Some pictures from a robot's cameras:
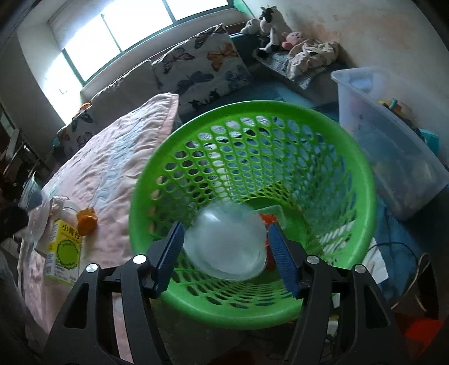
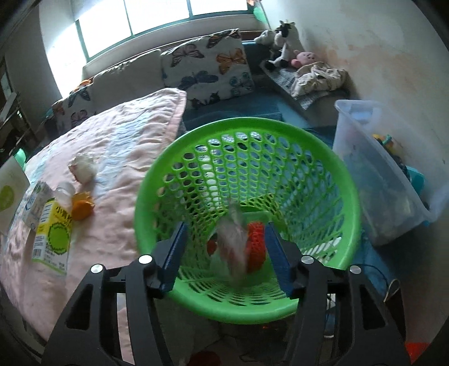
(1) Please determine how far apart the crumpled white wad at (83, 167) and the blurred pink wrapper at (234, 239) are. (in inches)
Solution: ~12.2 inches
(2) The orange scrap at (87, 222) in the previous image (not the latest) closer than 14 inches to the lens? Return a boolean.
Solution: true
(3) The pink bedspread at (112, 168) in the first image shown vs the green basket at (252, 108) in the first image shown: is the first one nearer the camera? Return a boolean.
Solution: false
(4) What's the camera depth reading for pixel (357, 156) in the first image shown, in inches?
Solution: ~5.6 inches
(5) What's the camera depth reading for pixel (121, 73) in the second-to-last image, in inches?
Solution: ~54.3 inches
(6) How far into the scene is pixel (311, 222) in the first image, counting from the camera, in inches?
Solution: ~11.6 inches
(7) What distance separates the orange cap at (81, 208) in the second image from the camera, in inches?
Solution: ~7.3 inches
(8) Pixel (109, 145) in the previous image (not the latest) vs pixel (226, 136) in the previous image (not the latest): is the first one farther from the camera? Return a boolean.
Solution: true
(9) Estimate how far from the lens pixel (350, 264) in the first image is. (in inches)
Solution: ~3.7 inches
